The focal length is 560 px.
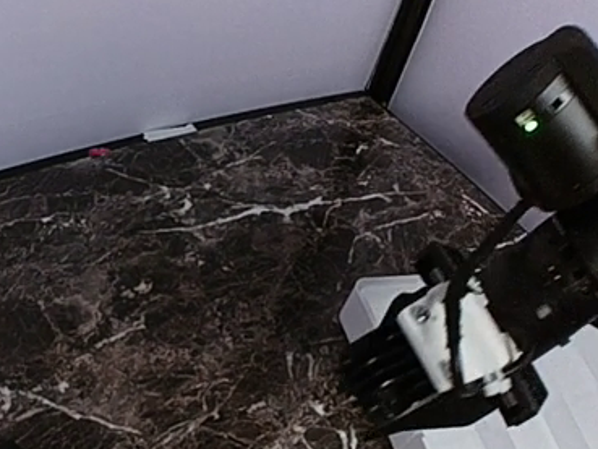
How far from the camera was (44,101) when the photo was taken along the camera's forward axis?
48.4 cm

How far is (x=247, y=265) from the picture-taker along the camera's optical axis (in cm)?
47.8

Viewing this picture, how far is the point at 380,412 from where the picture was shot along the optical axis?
0.664ft

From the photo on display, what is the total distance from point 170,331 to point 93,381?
0.242 ft

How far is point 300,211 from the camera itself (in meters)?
0.552

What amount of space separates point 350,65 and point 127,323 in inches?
20.60

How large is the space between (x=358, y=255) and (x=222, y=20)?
285mm

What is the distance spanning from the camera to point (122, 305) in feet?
1.340

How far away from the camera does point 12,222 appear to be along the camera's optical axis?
0.430 m

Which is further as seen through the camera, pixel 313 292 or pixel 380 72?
pixel 380 72

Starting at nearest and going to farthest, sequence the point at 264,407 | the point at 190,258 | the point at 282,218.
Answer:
the point at 264,407
the point at 190,258
the point at 282,218

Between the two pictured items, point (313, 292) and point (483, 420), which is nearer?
point (483, 420)

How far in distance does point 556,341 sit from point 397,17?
62.1cm

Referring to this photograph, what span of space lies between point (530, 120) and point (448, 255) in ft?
0.287

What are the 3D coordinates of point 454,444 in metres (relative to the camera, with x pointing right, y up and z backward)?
(0.125, -0.167, -0.400)

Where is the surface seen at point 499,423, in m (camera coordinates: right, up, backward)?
(0.164, -0.154, -0.406)

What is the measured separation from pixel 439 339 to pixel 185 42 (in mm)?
449

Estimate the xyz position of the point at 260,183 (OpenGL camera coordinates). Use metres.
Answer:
(-0.039, 0.041, -0.563)

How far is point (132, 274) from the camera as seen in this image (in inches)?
17.03

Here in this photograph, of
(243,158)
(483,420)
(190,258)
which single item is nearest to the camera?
(483,420)

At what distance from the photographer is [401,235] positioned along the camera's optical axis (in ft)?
1.870

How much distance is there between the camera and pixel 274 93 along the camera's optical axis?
70.7 centimetres

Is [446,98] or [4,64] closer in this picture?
[4,64]
